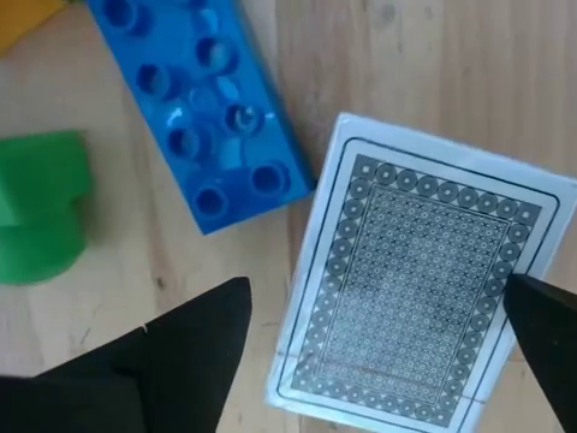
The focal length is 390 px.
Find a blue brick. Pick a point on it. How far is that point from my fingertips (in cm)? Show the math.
Where the fingertips would meet: at (377, 288), depth ≈ 11.0 cm
Blue brick: at (178, 41), depth ≈ 10.1 cm
Ahead = object depth − fingertip depth = 10.1 − 11.0 = -0.9 cm
Right of the fingertips ≈ -5.2 cm
Down from the fingertips ≈ -6.6 cm
Straight-line distance = √(ahead² + right² + down²) = √((-0.9)² + (-5.2)² + (-6.6)²) = 8.5 cm
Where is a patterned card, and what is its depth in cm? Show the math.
Pixel: (440, 217)
Opposite edges: (301, 255), (504, 314)
Apparent size = √((504 − 301)² + (314 − 255)²) = 211 px
Real size ≈ 5.8 cm
Distance = focal length × real size / apparent size = 390 × 5.8 / 211 = 10.7 cm
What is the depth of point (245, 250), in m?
0.12
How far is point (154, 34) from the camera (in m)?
0.10
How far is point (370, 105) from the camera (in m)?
0.11
